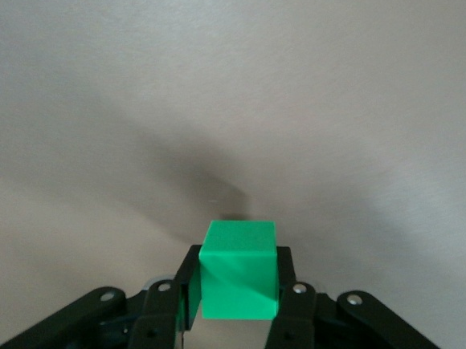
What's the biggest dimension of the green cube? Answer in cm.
Probably 4.6 centimeters.
